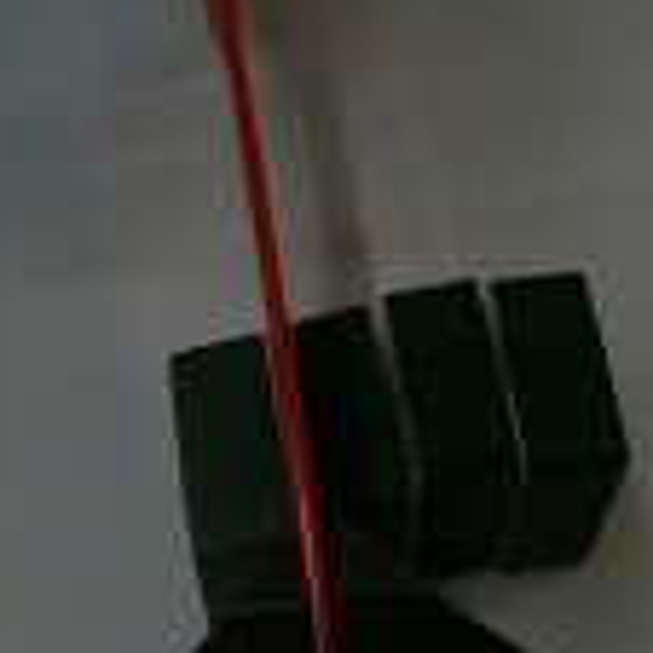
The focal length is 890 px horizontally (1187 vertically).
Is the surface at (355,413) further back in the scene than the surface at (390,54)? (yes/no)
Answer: No.
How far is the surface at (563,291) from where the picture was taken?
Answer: About 17.3cm.
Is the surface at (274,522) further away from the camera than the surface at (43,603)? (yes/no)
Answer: No.
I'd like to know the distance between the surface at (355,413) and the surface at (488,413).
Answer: About 2.4cm.
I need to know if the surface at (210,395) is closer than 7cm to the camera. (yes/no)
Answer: No.
